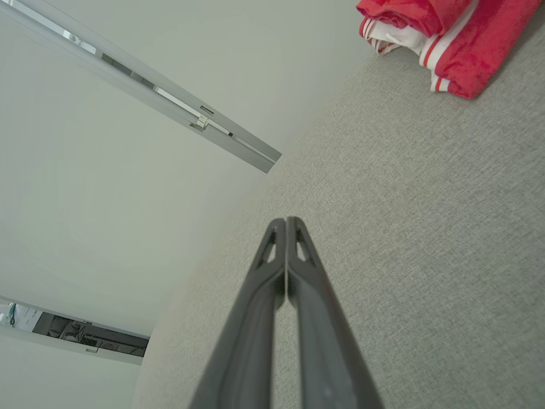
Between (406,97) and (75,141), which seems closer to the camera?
(406,97)

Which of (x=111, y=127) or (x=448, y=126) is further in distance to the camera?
(x=111, y=127)

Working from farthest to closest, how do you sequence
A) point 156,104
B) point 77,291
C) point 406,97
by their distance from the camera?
point 77,291, point 156,104, point 406,97

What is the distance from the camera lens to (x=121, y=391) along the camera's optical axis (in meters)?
0.928

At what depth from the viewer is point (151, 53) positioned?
0.639 m

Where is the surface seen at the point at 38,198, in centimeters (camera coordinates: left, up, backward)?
(70.0, 1.8, -82.7)

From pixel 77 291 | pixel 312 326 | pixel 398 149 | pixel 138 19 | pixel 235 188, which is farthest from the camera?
pixel 77 291

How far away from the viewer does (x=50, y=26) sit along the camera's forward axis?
592 millimetres

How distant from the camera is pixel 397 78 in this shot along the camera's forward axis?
0.920 feet

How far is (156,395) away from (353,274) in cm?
42.2

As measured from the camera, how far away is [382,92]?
288mm

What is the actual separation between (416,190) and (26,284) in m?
1.343

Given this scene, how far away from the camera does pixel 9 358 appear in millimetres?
810

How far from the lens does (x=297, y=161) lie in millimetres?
392

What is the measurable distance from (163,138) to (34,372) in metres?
0.814

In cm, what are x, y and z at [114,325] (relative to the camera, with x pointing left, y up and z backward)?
(67.4, -51.5, -118.9)

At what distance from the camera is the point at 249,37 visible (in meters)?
0.637

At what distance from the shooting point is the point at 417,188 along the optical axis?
0.653 ft

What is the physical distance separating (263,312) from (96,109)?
0.814 m

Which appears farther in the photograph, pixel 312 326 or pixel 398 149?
pixel 398 149

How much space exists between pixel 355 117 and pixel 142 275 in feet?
3.288

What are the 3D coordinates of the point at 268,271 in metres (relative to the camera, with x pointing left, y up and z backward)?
(0.001, -0.019, -0.080)

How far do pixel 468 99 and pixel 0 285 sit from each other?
1.465 meters
